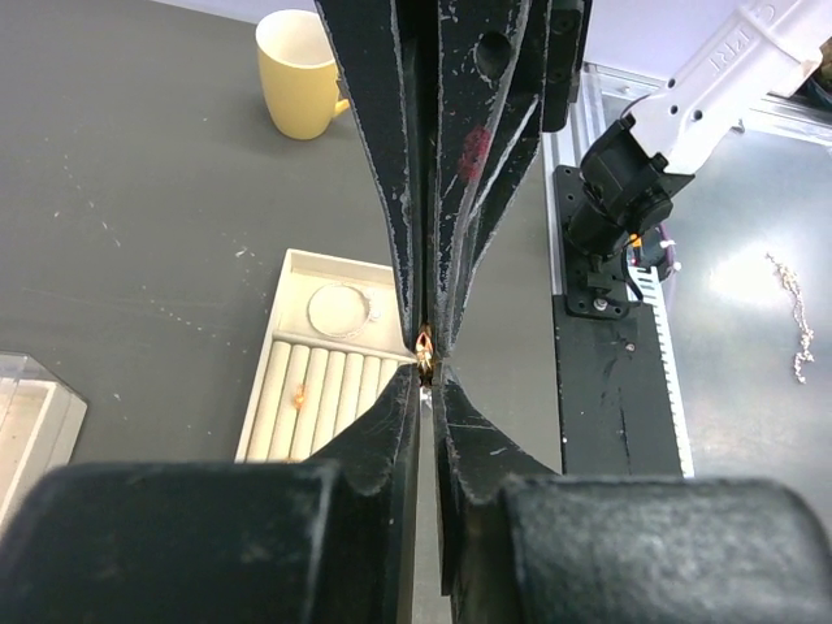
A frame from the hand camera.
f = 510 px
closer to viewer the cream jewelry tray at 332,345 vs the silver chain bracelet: the cream jewelry tray
